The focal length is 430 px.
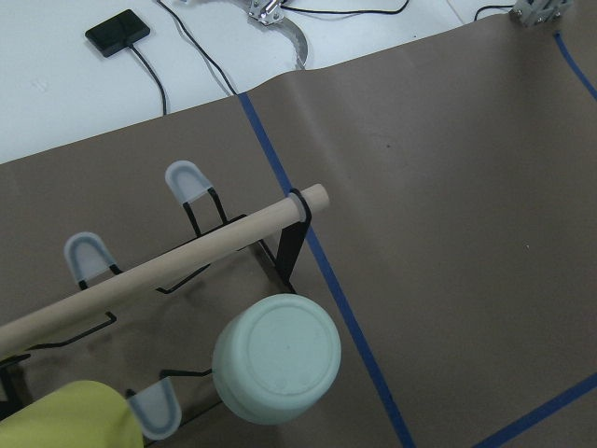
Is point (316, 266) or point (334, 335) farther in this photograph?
point (316, 266)

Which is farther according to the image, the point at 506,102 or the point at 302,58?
the point at 302,58

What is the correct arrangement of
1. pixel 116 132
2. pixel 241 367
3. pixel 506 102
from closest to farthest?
pixel 241 367, pixel 116 132, pixel 506 102

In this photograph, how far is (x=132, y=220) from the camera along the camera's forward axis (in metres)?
0.401

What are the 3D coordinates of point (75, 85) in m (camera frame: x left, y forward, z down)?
(0.291, 0.563, -0.183)

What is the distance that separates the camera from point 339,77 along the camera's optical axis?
485mm

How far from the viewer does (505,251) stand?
430 millimetres

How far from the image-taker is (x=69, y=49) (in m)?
0.583

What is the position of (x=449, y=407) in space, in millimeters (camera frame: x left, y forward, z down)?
(-129, 371, 156)

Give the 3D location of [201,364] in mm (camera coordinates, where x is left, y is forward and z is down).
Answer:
(81, 362, 116)

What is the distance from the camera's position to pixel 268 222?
22.0cm

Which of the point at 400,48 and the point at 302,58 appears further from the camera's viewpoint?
the point at 302,58

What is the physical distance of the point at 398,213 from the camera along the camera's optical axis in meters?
0.432

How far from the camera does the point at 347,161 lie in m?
0.447

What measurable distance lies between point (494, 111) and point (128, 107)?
44.9cm

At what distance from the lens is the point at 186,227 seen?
0.405 meters

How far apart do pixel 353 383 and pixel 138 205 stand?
25.2cm

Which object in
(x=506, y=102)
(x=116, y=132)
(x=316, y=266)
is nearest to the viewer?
(x=316, y=266)

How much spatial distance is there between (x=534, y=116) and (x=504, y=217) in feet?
0.460

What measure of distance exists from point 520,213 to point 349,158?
185mm

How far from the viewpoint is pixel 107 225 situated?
398 mm

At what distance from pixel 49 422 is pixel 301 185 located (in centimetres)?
28.7

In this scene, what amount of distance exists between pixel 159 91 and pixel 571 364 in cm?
56.1
